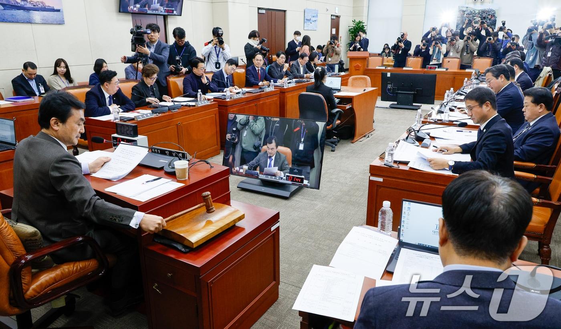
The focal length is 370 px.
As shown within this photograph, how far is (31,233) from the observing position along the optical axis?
162cm

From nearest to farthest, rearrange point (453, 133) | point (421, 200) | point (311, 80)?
1. point (421, 200)
2. point (453, 133)
3. point (311, 80)

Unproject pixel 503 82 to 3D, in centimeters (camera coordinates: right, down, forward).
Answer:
(230, -85, 382)

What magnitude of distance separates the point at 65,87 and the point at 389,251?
5636mm

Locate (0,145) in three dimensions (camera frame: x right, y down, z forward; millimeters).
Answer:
(-2383, -165, 3143)

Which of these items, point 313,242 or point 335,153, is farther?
point 335,153

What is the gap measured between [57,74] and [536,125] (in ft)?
19.9

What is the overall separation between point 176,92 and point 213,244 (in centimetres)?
375

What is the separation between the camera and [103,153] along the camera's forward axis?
2328mm

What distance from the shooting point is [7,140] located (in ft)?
10.3

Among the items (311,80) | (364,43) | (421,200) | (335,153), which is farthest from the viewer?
(364,43)

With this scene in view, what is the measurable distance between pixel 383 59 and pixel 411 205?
9.58m

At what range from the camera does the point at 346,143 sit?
561cm

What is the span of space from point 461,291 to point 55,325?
2.15 m

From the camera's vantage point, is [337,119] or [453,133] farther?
[337,119]

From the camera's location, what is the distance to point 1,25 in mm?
5176

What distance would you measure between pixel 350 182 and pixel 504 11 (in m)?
11.2

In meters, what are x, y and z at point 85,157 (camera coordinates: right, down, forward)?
(-1.18, -0.04, 2.24)

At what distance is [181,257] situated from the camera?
1.65 meters

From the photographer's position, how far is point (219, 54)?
252 inches

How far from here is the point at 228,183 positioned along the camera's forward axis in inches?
88.6

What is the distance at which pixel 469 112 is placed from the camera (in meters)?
2.54

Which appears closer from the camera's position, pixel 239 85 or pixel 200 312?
pixel 200 312
